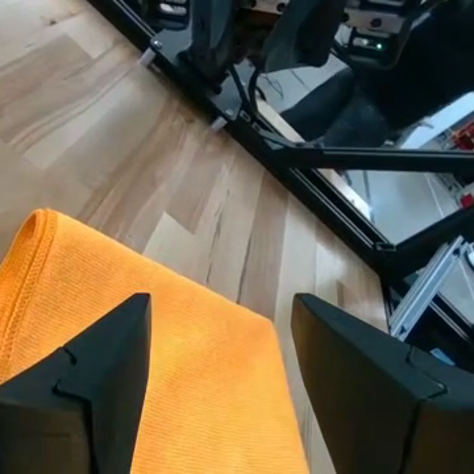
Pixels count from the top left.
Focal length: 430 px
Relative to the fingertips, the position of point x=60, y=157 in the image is higher.
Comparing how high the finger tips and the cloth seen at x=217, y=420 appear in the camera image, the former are higher.
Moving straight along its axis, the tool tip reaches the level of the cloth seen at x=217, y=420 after 12.0 centimetres.
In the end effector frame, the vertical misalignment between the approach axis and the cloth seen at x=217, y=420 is 14.5 centimetres down.
